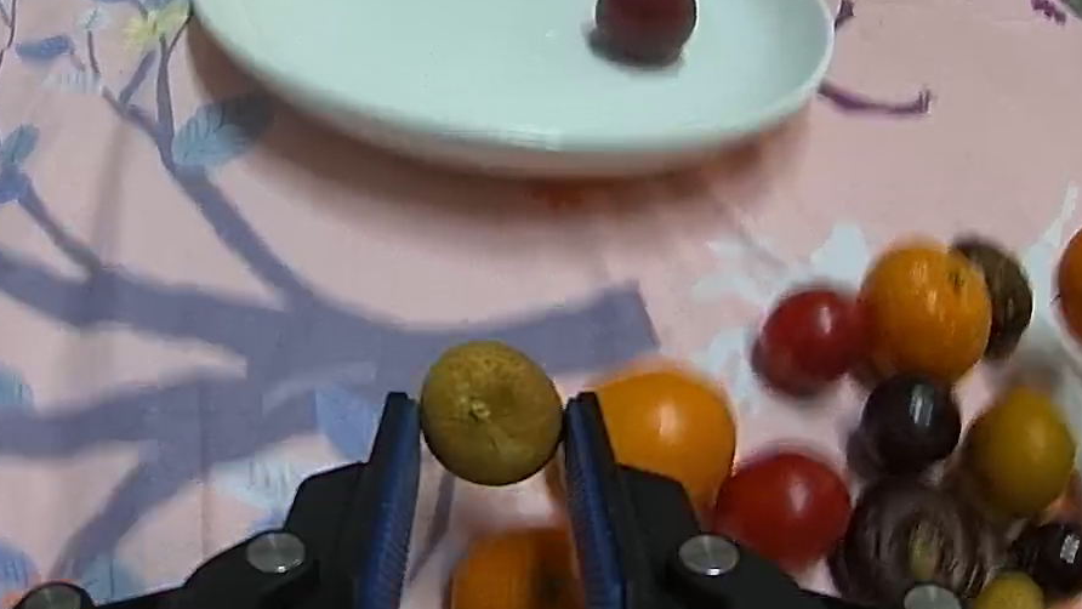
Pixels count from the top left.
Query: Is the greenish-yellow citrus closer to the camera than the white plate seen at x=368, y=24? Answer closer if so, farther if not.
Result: closer
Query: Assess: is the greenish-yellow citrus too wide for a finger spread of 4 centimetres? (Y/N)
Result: N.
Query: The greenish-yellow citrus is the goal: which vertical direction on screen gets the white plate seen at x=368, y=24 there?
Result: down
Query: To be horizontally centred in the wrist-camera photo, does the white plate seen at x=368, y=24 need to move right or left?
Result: right
